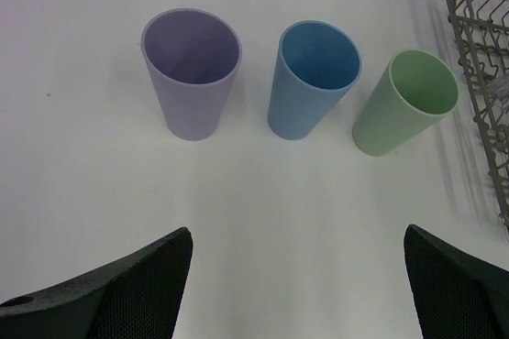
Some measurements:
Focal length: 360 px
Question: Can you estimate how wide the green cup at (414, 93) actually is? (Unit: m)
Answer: 0.073 m.

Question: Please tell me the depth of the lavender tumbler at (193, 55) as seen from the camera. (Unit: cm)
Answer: 37.6 cm.

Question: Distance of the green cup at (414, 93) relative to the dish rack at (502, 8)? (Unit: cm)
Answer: 41.8 cm.

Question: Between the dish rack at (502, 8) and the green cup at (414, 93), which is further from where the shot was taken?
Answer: The dish rack.

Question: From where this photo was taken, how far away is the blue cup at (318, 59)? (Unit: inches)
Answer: 16.1 in.

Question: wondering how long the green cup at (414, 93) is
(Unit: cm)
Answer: 13.3 cm.

